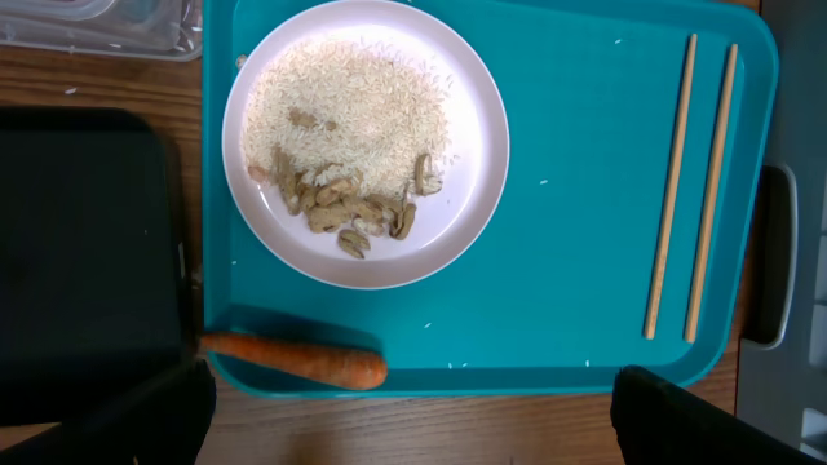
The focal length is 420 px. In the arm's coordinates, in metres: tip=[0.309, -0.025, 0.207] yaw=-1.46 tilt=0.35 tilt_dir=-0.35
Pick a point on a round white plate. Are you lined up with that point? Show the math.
Round white plate: at (375, 21)
Spot straight below the gripper: (368, 241)
Offset right in the picture ~ 0.005 m
Offset up in the picture ~ 0.142 m
Picture right, in the arm's axes = (cos(yaw), sin(yaw)) = (cos(-1.46), sin(-1.46)) = (0.111, -0.994)
Picture up, in the arm's axes = (-sin(yaw), cos(yaw)) = (0.994, 0.111)
Move = offset right * picture right + offset up * picture up = 0.005 * (0.111, -0.994) + 0.142 * (0.994, 0.111) = (0.142, 0.011) m
Goal = tip + move = (0.309, -0.025) + (0.142, 0.011) = (0.451, -0.014) m
Distance to move = sqrt(0.142**2 + 0.011**2) = 0.142 m
Lined up (within 0.02 m)? 0.142 >= 0.02, so no
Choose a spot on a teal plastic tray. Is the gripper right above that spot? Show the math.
Teal plastic tray: at (518, 323)
Spot straight below the gripper: (368, 241)
Offset right in the picture ~ 0.118 m
Offset up in the picture ~ -0.070 m
Picture right, in the arm's axes = (cos(yaw), sin(yaw)) = (cos(-1.46), sin(-1.46)) = (0.111, -0.994)
Picture up, in the arm's axes = (-sin(yaw), cos(yaw)) = (0.994, 0.111)
Move = offset right * picture right + offset up * picture up = 0.118 * (0.111, -0.994) + (-0.070) * (0.994, 0.111) = (-0.056, -0.125) m
Goal = tip + move = (0.309, -0.025) + (-0.056, -0.125) = (0.253, -0.150) m
Distance to move = sqrt((-0.056)**2 + (-0.125)**2) = 0.137 m
Lined up (within 0.02 m)? 0.137 >= 0.02, so no
